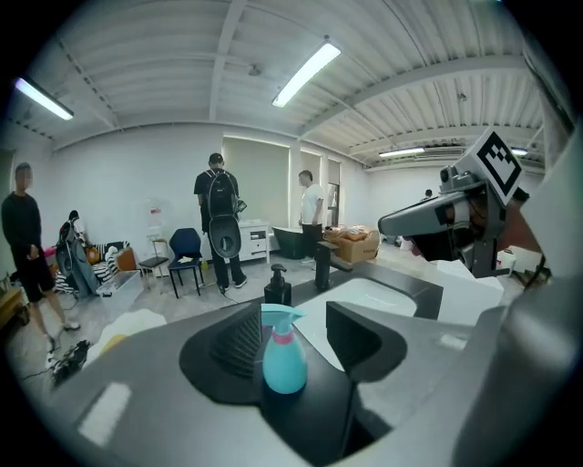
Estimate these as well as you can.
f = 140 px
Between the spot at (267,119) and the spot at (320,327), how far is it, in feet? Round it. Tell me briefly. Roughly 10 feet.
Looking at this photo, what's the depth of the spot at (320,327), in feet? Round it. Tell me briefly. Approximately 1 foot.
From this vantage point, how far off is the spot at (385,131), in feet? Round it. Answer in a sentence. I'd say 7 feet.
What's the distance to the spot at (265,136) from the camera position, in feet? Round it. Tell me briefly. About 8 feet.
